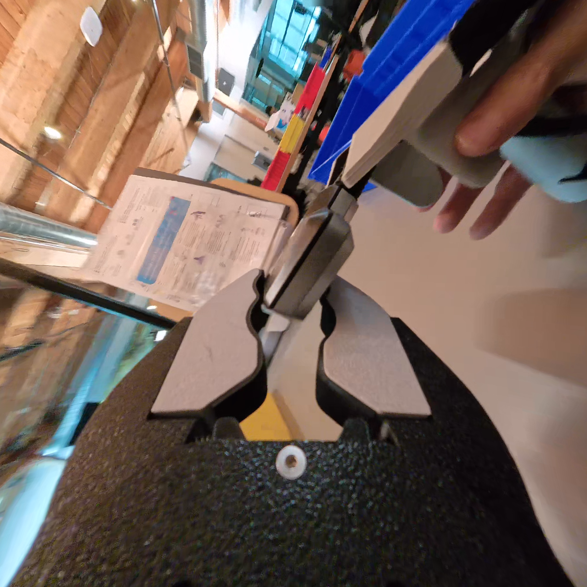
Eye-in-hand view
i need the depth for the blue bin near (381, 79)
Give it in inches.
17.8 inches
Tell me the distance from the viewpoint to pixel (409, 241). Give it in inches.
11.6 inches
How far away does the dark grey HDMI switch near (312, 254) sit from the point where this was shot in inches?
3.3 inches
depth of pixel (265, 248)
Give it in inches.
20.4 inches
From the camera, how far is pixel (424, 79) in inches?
3.6 inches
